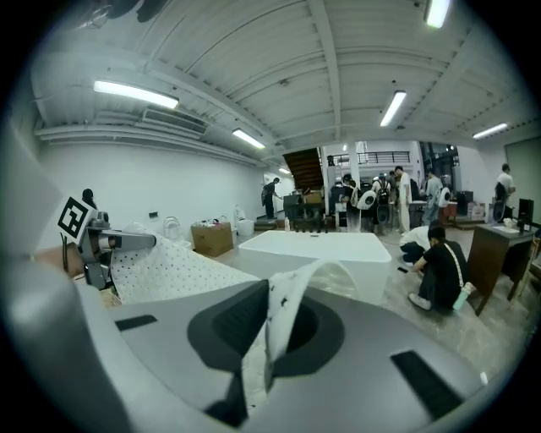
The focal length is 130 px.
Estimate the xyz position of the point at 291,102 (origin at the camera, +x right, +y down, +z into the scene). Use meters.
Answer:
(0.384, -2.228, 1.982)

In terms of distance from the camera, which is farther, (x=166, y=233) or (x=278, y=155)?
(x=278, y=155)

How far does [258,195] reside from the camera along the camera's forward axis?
18.082 feet

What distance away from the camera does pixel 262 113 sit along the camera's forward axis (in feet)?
7.56

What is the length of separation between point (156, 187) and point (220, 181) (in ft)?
6.08

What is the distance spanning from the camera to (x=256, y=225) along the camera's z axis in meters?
4.67

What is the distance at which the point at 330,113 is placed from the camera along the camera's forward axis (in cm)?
231.0

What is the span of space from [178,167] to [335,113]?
3.77 metres

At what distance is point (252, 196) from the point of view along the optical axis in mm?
5160

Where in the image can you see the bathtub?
(325, 253)

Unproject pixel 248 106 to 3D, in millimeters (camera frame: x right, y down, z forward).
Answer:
(-457, -2161, 2027)

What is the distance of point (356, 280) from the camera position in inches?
33.61

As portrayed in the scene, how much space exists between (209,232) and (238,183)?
2.47 m

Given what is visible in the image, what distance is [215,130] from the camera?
104.45 inches

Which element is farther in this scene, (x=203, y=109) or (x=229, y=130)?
(x=229, y=130)

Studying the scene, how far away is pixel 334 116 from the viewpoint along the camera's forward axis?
94.44 inches

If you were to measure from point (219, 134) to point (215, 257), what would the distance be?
306.5cm
